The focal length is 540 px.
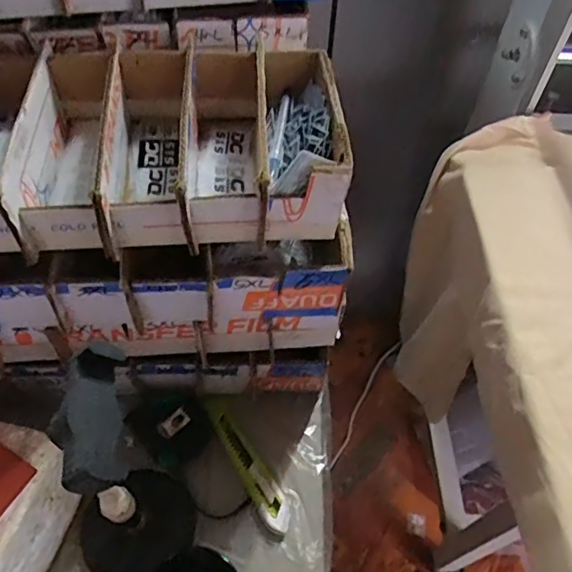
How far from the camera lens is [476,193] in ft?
2.12

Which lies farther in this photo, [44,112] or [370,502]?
[370,502]

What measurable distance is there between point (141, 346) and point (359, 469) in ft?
3.22

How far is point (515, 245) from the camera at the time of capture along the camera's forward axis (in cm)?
59.2

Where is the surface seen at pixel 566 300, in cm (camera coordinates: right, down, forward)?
(28.9, 1.5, 55.7)

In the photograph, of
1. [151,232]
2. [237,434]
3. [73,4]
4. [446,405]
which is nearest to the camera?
[151,232]

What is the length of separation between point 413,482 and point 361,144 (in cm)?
83.7

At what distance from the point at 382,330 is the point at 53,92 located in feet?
4.02

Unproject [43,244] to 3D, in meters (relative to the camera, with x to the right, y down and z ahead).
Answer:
(-0.188, -0.032, 0.420)

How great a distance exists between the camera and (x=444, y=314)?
27.82 inches

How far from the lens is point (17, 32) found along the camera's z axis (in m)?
0.47

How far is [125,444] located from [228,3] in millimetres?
458

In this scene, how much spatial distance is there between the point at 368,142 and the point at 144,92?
79.3 cm

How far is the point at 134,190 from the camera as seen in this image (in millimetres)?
457

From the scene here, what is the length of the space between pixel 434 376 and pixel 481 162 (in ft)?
0.97

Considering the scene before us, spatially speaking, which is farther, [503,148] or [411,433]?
[411,433]

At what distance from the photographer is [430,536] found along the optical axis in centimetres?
127.4

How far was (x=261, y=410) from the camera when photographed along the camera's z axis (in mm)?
631

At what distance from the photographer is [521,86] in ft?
2.40

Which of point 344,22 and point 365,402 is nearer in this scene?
point 344,22

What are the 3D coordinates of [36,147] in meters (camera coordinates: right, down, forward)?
(-0.197, -0.109, 0.427)

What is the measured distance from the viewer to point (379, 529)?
4.257 ft

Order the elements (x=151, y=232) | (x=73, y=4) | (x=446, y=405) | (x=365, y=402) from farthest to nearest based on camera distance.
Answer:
1. (x=365, y=402)
2. (x=446, y=405)
3. (x=73, y=4)
4. (x=151, y=232)
